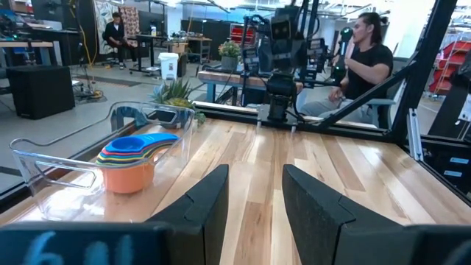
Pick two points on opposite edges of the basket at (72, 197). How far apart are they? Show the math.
True size ~ 27.4 cm
Opposite edges: (15, 161), (187, 161)
Size in pixels = 187 - 15 = 172 px
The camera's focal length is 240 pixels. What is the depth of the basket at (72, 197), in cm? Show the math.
Depth = focal length * true size / size in pixels = 240 * 27.4 / 172 = 38.2 cm
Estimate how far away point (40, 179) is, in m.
0.30
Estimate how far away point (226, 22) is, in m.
4.18
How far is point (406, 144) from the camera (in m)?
0.70
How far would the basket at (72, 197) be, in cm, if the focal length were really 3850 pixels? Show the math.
Depth = focal length * true size / size in pixels = 3850 * 27.4 / 172 = 613.3 cm
